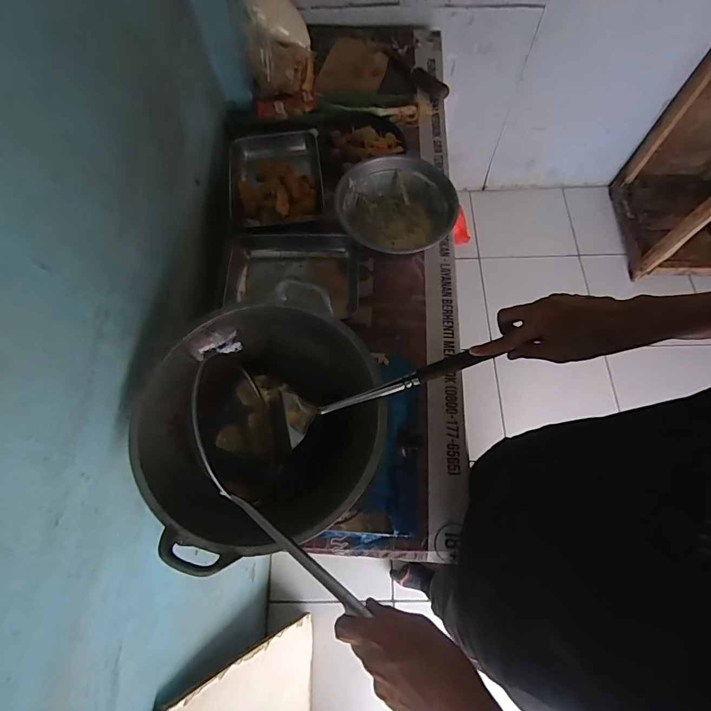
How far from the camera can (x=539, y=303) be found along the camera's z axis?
1.400ft

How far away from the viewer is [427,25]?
118.8 cm

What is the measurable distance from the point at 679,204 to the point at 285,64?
1.610m

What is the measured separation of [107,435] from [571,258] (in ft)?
5.423

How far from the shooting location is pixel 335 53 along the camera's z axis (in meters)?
1.038

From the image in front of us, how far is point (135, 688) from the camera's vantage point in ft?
1.890

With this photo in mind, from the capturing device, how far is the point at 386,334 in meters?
0.806

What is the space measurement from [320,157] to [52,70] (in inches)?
21.06

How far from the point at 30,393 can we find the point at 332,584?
0.358 metres

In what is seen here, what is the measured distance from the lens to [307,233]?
2.755ft

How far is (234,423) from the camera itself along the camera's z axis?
0.625 metres

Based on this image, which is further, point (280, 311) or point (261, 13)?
point (261, 13)

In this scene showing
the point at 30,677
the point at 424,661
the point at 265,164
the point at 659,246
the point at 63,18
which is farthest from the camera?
the point at 659,246

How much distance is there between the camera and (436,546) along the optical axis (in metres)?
0.652

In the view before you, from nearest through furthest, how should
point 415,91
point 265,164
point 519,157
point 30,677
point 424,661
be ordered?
point 424,661, point 30,677, point 265,164, point 415,91, point 519,157

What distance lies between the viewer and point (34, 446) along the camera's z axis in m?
0.422

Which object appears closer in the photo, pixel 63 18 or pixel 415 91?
pixel 63 18

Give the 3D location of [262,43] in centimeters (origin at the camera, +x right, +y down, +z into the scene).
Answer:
(-21.9, -73.0, 96.3)

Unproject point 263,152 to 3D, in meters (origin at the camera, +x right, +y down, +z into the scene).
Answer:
(-0.212, -0.468, 0.947)

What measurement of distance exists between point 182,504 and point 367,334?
438 mm

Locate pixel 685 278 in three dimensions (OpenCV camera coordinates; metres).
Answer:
(1.194, -0.279, 1.488)

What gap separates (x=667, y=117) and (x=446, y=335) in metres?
1.367

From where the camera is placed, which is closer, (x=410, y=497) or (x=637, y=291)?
(x=410, y=497)
